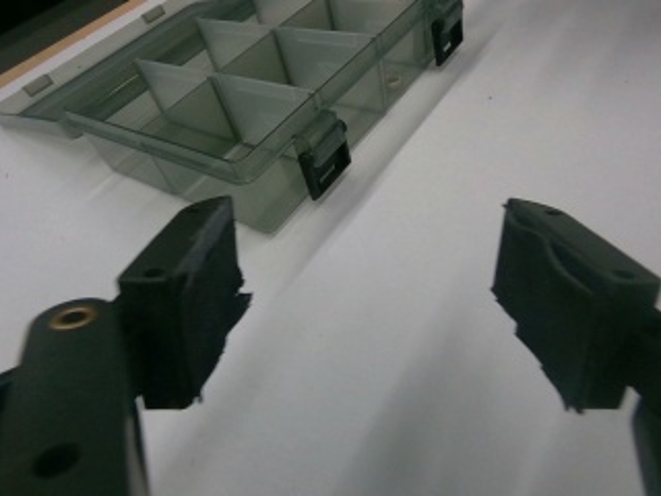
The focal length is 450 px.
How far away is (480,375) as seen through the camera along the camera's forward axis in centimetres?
13.7

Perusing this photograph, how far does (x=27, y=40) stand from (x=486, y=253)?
185.0 centimetres

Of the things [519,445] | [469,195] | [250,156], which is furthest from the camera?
[469,195]

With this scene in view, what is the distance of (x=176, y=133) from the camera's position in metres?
0.21

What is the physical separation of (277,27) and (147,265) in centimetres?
19.5

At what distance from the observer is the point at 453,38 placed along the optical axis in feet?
0.81

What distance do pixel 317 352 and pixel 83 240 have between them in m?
0.14

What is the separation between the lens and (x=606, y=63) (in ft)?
0.74

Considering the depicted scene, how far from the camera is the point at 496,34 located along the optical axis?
0.27 metres

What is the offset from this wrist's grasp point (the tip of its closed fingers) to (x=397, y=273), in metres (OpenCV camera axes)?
(0.013, 0.008, 0.057)

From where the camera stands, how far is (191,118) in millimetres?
213

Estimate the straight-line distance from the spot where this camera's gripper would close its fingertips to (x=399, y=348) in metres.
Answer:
0.05

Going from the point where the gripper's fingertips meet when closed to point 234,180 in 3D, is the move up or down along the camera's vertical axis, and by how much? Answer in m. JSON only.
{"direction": "up", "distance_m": 0.027}

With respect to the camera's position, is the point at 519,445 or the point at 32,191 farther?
the point at 32,191

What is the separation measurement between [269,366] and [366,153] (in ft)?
0.38

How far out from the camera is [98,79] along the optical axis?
23.1cm

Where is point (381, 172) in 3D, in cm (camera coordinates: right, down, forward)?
(2.4, -3.5, 20.8)

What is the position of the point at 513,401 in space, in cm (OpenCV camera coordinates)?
(5.3, 4.5, 12.9)

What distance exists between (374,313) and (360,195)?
2.46 inches

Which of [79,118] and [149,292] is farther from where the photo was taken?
[79,118]

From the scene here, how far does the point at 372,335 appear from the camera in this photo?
0.15 meters

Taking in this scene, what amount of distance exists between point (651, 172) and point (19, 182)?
0.33 m

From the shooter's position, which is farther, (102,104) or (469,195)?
(102,104)

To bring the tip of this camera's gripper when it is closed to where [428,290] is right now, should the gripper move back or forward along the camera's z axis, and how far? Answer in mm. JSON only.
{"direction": "forward", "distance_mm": 50}

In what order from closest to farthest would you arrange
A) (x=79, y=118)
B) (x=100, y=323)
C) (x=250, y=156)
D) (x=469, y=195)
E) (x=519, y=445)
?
(x=100, y=323) < (x=519, y=445) < (x=250, y=156) < (x=469, y=195) < (x=79, y=118)

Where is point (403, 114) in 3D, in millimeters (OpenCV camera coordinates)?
(38, -70, 234)

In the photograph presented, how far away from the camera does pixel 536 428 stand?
4.85 inches
